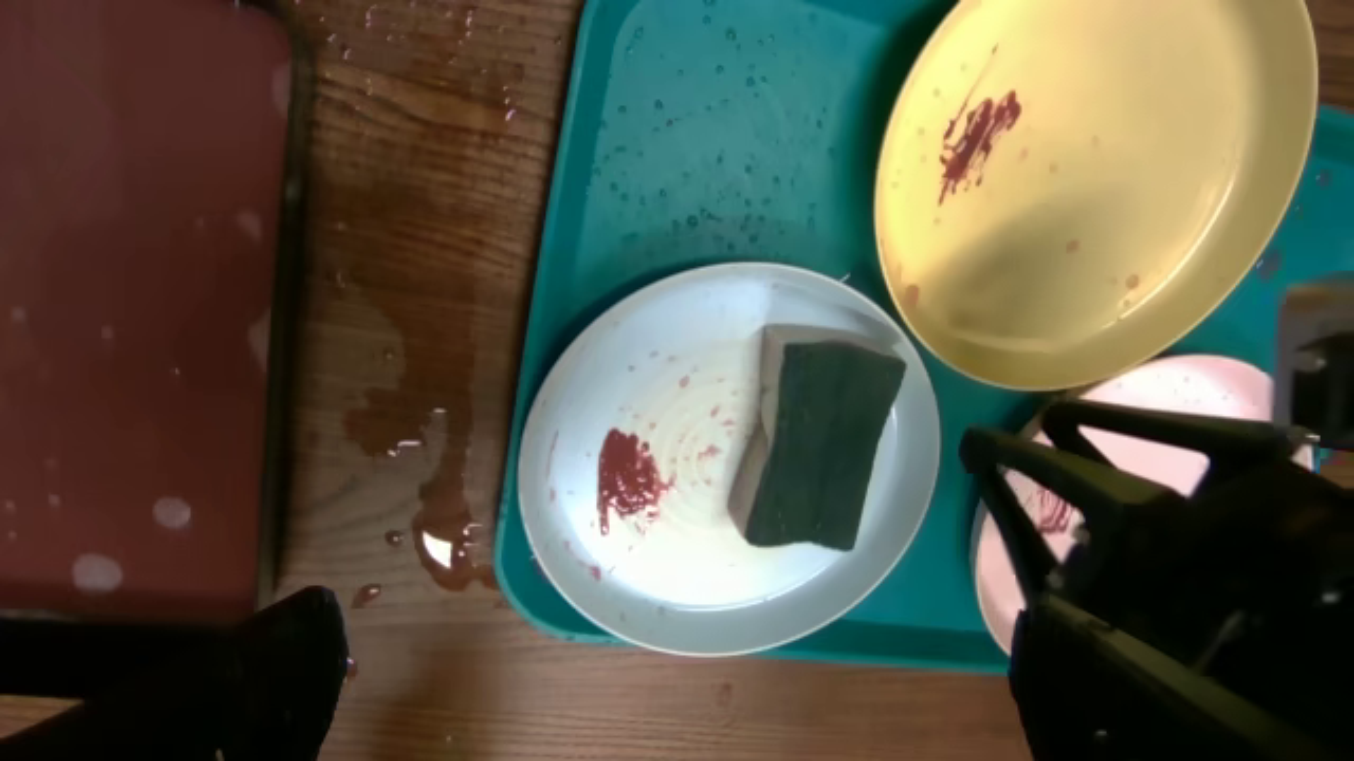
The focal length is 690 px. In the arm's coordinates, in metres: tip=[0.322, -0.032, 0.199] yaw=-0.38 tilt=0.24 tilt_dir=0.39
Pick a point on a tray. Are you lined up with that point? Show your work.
Tray: at (730, 94)
Where the gripper would land: (595, 330)
Gap right in the image ~ 0.056 m
Gap up in the image ~ 0.090 m
Image right, in the arm's axes = (cos(yaw), sin(yaw)) = (cos(-0.38), sin(-0.38)) = (0.929, -0.371)
Image up, in the arm's axes = (-sin(yaw), cos(yaw)) = (0.371, 0.929)
Move = gap right * image right + gap up * image up = 0.056 * (0.929, -0.371) + 0.090 * (0.371, 0.929) = (0.085, 0.063) m
Goal = tip + move = (0.322, -0.032) + (0.085, 0.063) = (0.407, 0.031) m
Length of the move = sqrt(0.085**2 + 0.063**2) = 0.106 m
Lined up (within 0.02 m)? 0.106 >= 0.02, so no
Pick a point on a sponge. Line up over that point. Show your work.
Sponge: at (830, 377)
Where the gripper would land: (595, 330)
Gap right in the image ~ 0.092 m
Gap up in the image ~ -0.018 m
Image right, in the arm's axes = (cos(yaw), sin(yaw)) = (cos(-0.38), sin(-0.38)) = (0.929, -0.371)
Image up, in the arm's axes = (-sin(yaw), cos(yaw)) = (0.371, 0.929)
Move = gap right * image right + gap up * image up = 0.092 * (0.929, -0.371) + (-0.018) * (0.371, 0.929) = (0.079, -0.051) m
Goal = tip + move = (0.322, -0.032) + (0.079, -0.051) = (0.401, -0.083) m
Length of the move = sqrt(0.079**2 + (-0.051)**2) = 0.094 m
Already lined up (within 0.02 m)? 0.094 >= 0.02, so no
